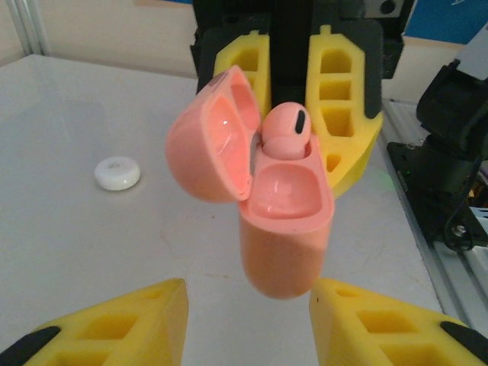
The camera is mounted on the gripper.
Would turning the camera right reduce the error in centring the white round disc near <117, 173>?
1) no
2) yes
Answer: 1
To set a sponge in the same half of the image as the white round disc near <117, 173>, should the robot put it in the left or right half?
1) right
2) left
Answer: 2
If this shot were printed on clear film and looked at from the back, would the lid near <209, 139> appear on the left or right of the seated earbud near <287, 125>?
1) right
2) left
Answer: 1
Does the white round disc near <117, 173> miss out on being the less distant of it and the lid near <209, 139> from the lens?
1) no
2) yes
Answer: 2
